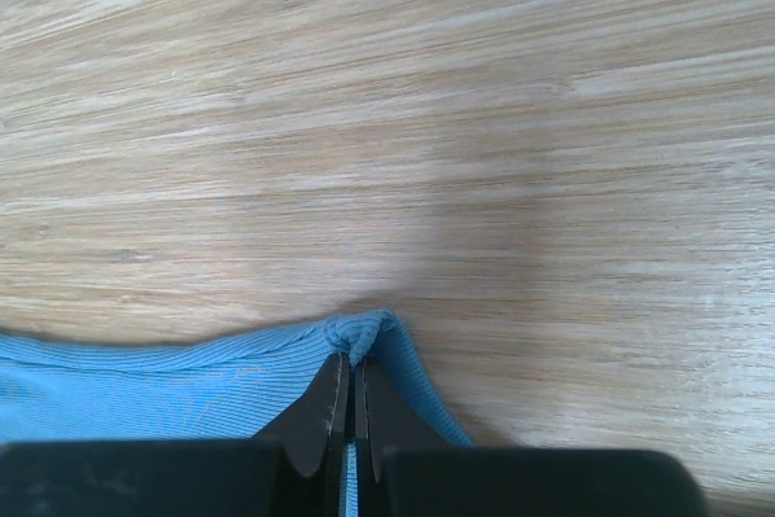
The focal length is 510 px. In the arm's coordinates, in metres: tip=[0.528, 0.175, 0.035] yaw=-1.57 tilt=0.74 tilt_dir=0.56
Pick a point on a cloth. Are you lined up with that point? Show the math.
Cloth: at (13, 389)
Spot straight below the gripper: (372, 351)
Gap right in the image ≈ -0.188 m
Gap up in the image ≈ -0.050 m
Image right, in the arm's axes = (cos(yaw), sin(yaw)) = (cos(-1.57), sin(-1.57)) = (0.001, -1.000)
Image up, in the arm's axes = (-sin(yaw), cos(yaw)) = (1.000, 0.001)
Move = gap right × image right + gap up × image up = -0.188 × (0.001, -1.000) + (-0.050) × (1.000, 0.001) = (-0.050, 0.188) m
Goal = tip + move = (0.528, 0.175) + (-0.050, 0.188) = (0.478, 0.363) m
Distance to move = √((-0.050)² + 0.188²) = 0.195 m
Lined up (within 0.02 m)? 0.195 ≥ 0.02, so no
